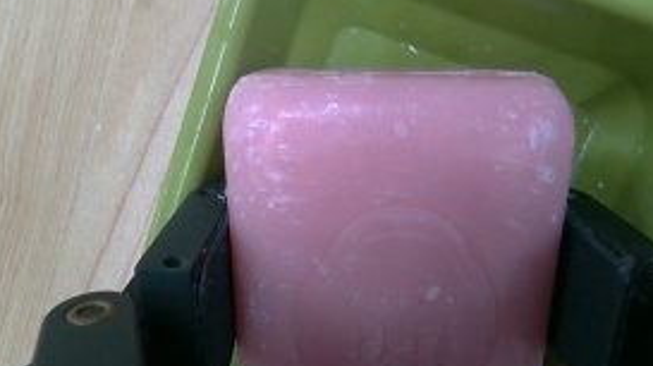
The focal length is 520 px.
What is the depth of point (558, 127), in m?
0.07
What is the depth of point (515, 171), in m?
0.07
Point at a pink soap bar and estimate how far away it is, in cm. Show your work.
Location: (398, 168)
Edges: (235, 284), (551, 284)
Apparent size = 551 − 235 = 316 px
Actual size ≈ 4.7 cm
Distance from the camera = focal length × actual size ÷ apparent size = 520 × 4.7 ÷ 316 = 7.7 cm
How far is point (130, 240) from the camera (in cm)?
13.2
